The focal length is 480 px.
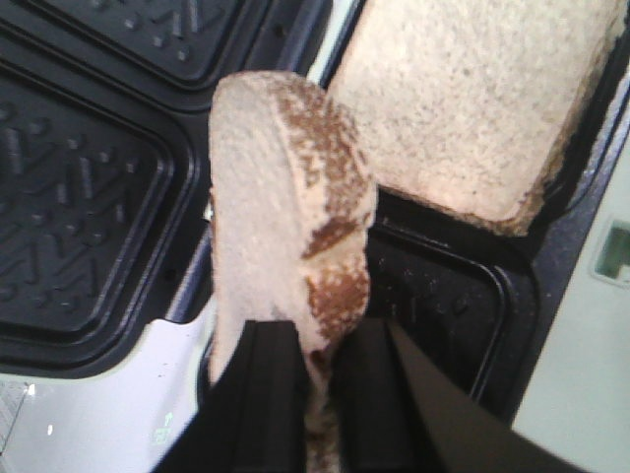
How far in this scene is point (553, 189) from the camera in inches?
6.44

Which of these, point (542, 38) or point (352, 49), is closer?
point (542, 38)

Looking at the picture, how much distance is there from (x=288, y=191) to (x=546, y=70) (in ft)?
0.385

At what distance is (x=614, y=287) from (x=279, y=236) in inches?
4.14

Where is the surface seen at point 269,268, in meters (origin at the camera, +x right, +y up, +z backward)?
(-0.010, -0.010, -0.116)

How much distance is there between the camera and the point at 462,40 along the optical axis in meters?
0.190

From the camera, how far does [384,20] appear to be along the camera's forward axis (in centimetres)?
21.5

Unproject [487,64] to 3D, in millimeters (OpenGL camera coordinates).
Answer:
(65, 59, -180)

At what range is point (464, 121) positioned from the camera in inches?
7.02

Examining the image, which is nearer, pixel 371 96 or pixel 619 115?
pixel 619 115

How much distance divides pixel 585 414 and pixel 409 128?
0.369ft

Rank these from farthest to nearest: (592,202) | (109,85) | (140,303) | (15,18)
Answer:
1. (140,303)
2. (109,85)
3. (15,18)
4. (592,202)

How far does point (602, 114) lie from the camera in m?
0.162

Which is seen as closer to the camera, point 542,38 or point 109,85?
point 542,38

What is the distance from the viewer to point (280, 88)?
107 millimetres

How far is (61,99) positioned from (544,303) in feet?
0.637

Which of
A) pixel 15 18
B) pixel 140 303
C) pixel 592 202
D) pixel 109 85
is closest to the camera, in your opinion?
pixel 592 202

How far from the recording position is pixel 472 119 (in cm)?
17.7

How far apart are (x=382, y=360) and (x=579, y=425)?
8.1 cm

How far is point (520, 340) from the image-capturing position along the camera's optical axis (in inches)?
6.15

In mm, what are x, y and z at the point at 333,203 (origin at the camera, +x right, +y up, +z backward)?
(4, 4, -96)

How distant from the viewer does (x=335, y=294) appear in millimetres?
101

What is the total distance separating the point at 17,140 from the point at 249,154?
12.5 centimetres
